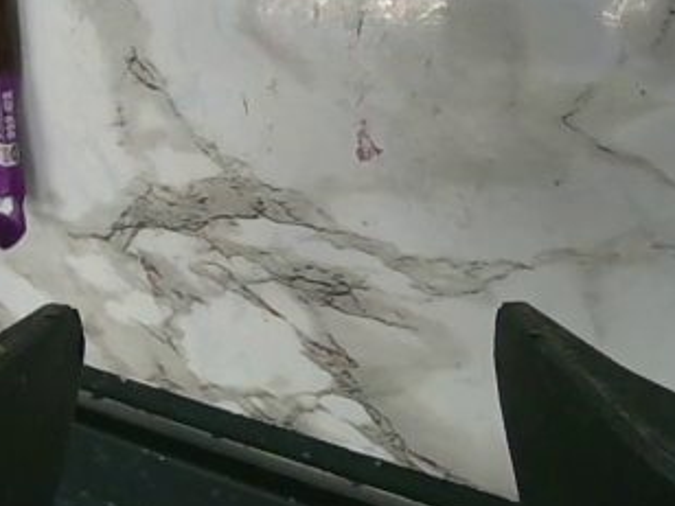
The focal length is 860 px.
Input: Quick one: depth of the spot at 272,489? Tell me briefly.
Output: Somewhere near 31.6cm.
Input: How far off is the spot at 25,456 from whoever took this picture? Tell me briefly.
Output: It's roughly 11.9cm from the lens.
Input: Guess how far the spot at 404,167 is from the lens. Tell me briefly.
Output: 20.9cm from the camera.
